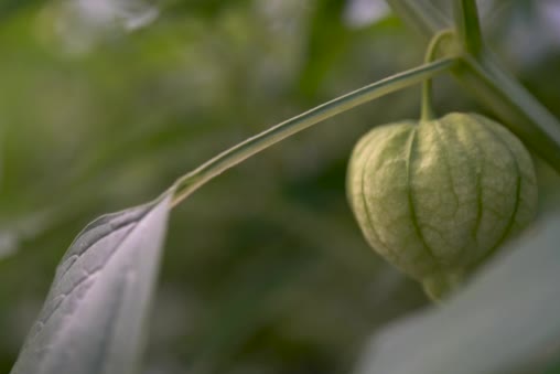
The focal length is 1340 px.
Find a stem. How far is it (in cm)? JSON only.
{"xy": [300, 124], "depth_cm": 23.5}
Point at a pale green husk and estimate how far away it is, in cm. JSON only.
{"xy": [441, 194], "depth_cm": 25.5}
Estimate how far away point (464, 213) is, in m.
0.257
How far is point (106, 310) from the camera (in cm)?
20.8
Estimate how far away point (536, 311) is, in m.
0.165
